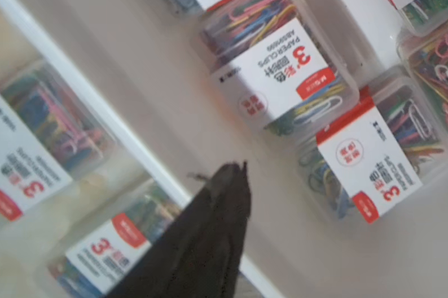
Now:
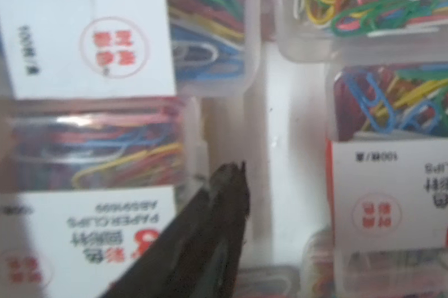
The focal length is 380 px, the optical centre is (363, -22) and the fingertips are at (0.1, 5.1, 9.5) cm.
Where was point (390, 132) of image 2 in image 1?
out of view
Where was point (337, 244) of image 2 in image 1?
[396, 5]
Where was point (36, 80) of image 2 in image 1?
out of view
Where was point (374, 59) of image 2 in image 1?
out of view
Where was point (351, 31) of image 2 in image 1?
out of view
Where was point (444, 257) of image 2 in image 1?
out of view
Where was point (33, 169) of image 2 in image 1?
[229, 48]
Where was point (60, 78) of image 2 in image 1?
out of view
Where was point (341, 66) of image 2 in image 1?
out of view
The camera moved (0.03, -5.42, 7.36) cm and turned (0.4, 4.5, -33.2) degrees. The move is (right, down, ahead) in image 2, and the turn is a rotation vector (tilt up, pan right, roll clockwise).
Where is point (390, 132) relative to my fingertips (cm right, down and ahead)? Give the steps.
Same point in image 1: out of view, so can't triangulate
Depth by eye ≈ 10.0 cm
Right of the camera ≈ 0.7 cm
Down from the camera ≈ 3.8 cm
Offset = (right, down, depth) - fingertips = (0.7, 3.8, 10.0) - (0.1, 5.1, 9.5) = (0.6, -1.3, 0.5) cm
Between the fingers? maybe
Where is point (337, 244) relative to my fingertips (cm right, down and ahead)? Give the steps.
Same point in image 1: (396, 5)
Lens distortion: small
Corrected for the turn = (396, 5) rotated by (-0.4, -4.5, 33.2) degrees = (347, 13)
Shift in y = 13 - 244 = -231 px
Pixels from centre = 13 - (-22) = 35 px
Depth = (focal length * move down - pixels from centre * move ahead) / shift = (380 * (-5.42) - 35 * 7.36) / (-231) = (-2059.6 - 257.6) / (-231) = -2317.2 / (-231) = 10.0 cm
Right of the camera ≈ -0.7 cm
Down from the camera ≈ 6.6 cm
Offset = (right, down, depth) - fingertips = (-0.7, 6.6, 10.0) - (0.1, 5.1, 9.5) = (-0.8, 1.5, 0.5) cm
Between the fingers? maybe
